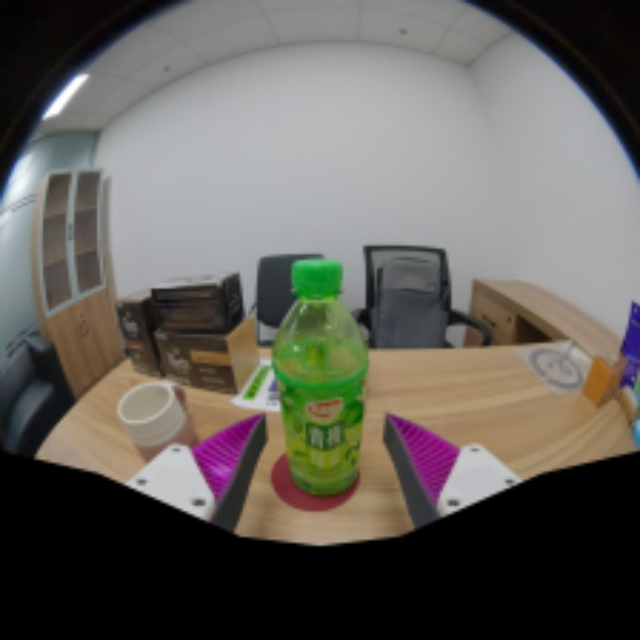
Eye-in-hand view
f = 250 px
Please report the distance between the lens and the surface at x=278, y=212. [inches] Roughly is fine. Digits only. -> 55
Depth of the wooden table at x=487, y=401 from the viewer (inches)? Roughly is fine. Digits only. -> 12
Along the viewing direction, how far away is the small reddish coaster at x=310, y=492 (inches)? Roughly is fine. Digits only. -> 7
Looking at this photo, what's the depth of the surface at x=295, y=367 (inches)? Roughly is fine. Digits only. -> 5
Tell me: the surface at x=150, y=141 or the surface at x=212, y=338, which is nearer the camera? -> surface at x=212, y=338
